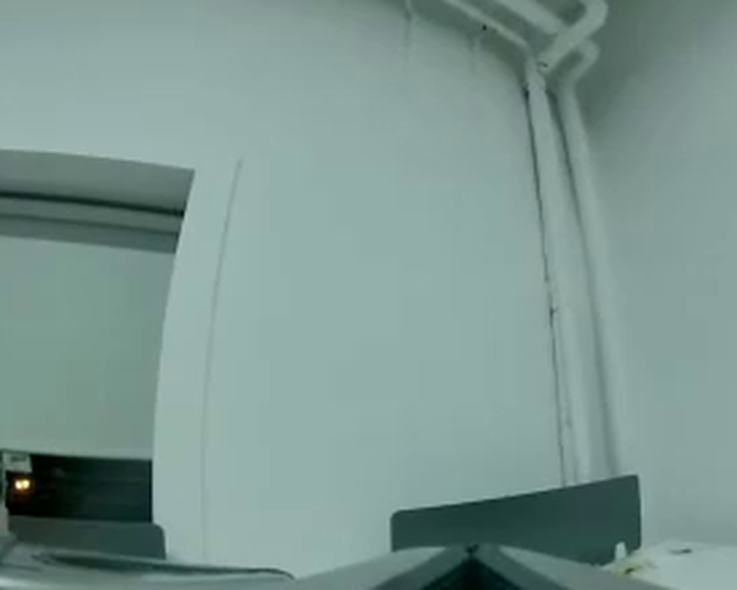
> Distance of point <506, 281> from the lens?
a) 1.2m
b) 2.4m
a
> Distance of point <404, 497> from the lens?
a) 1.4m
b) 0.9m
b
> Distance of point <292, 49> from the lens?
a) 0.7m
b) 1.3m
b
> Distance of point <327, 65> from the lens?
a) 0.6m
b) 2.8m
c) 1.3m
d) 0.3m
c
